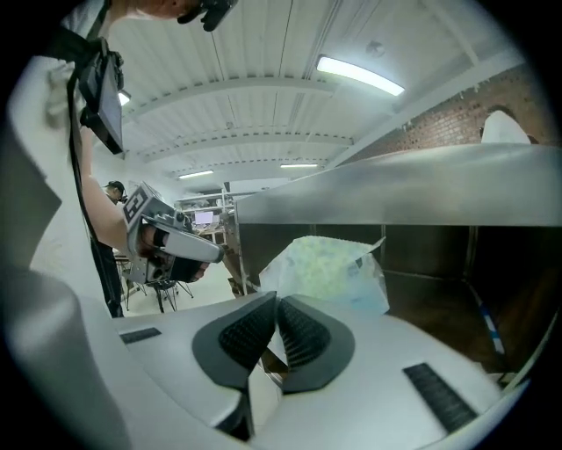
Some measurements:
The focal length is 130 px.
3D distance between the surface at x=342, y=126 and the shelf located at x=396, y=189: 10 ft
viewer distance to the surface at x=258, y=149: 10 ft
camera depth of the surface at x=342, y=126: 8 ft
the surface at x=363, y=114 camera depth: 6 ft
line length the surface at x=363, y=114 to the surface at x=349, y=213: 10 ft
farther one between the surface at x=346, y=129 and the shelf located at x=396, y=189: The surface at x=346, y=129
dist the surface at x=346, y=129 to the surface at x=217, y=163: 12 ft
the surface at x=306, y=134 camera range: 9 ft
